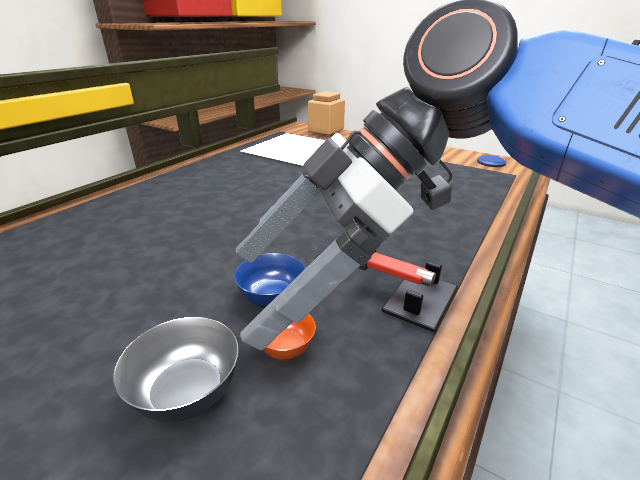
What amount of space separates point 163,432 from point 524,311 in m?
1.963

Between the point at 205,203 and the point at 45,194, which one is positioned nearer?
the point at 205,203

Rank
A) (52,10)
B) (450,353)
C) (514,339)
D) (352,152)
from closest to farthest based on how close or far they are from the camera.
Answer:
(352,152) < (450,353) < (514,339) < (52,10)

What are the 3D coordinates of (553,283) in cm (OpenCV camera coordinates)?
(138.0, 25.7, 222.7)

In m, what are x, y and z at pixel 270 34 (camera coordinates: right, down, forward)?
(-0.483, -2.003, 3.674)

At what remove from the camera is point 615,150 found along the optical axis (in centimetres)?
23.5

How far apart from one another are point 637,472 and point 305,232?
1.427m

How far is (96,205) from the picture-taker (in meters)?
1.258

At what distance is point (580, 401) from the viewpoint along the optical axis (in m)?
1.547

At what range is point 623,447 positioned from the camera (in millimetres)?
1383

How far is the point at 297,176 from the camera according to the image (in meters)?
1.490

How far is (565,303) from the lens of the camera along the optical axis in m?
2.073

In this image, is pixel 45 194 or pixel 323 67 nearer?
pixel 45 194

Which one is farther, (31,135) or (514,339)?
(514,339)

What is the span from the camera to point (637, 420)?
1476 millimetres

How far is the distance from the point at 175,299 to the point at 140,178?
0.835 m

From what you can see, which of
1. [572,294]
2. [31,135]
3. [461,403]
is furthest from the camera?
[572,294]

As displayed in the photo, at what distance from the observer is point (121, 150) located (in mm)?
3044

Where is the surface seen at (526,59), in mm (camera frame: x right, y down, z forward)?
(147, -128, 268)

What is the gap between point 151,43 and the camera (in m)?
2.701

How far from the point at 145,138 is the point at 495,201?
2.569 m

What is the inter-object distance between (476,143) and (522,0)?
3.404 ft

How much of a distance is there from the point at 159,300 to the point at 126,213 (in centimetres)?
50.0
